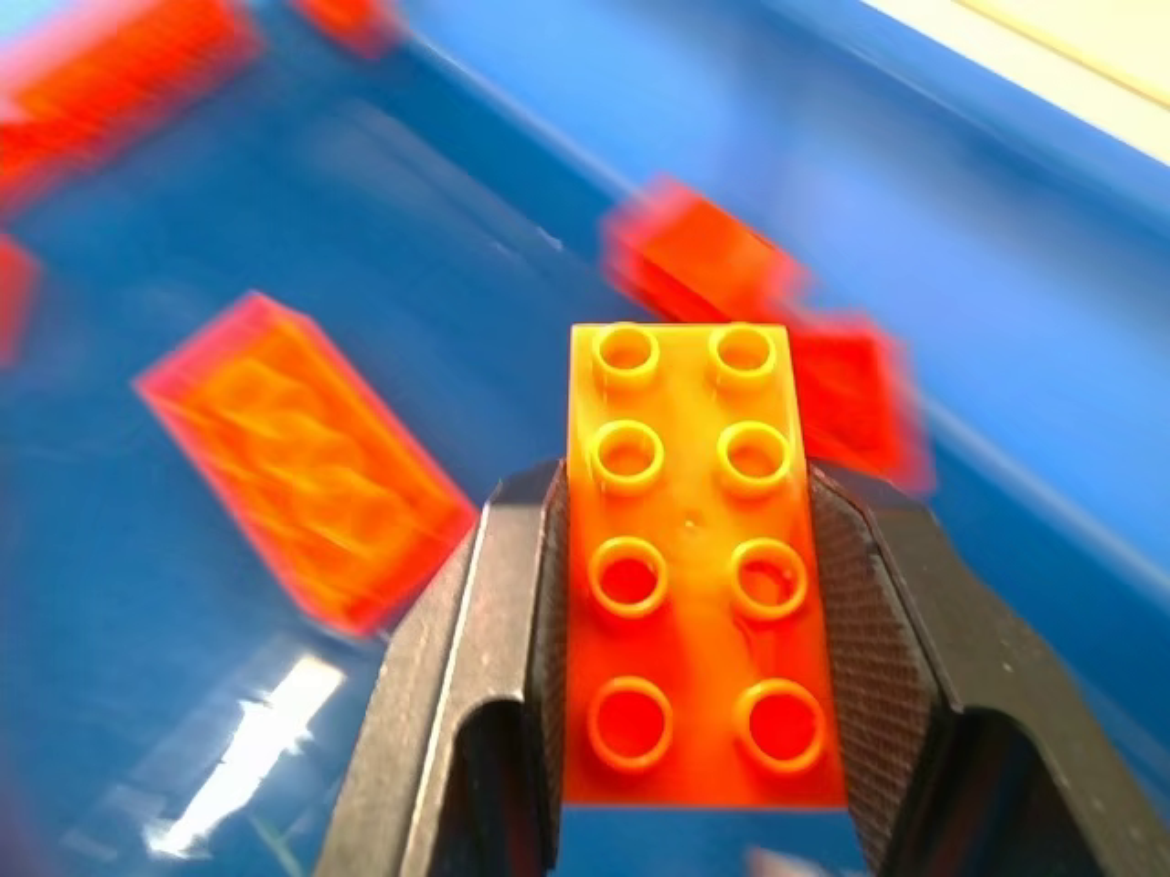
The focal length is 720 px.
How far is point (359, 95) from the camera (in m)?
0.24
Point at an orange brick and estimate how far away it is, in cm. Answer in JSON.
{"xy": [701, 693], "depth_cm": 8.0}
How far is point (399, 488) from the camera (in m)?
0.15
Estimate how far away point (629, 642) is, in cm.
8.3
